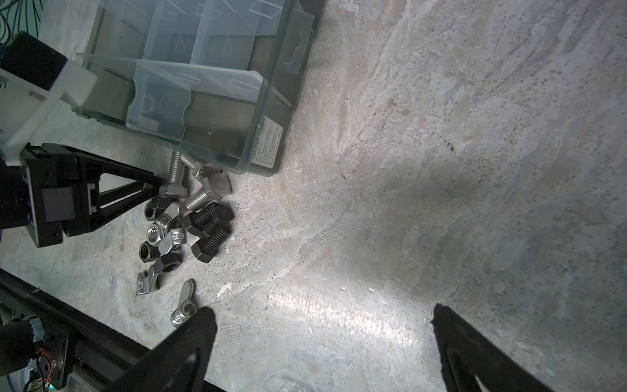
Of the two, point (337,256) and point (446,294), the farther is point (337,256).
Looking through the camera, point (209,366) is about 21.6 cm away.
From where the picture was taken, point (272,319) is about 19.4 cm away.
From the viewpoint of this photo, point (246,108) is 22.6 cm away.
Point (100,97) lies at a distance from point (246,108) of about 23.2 cm.
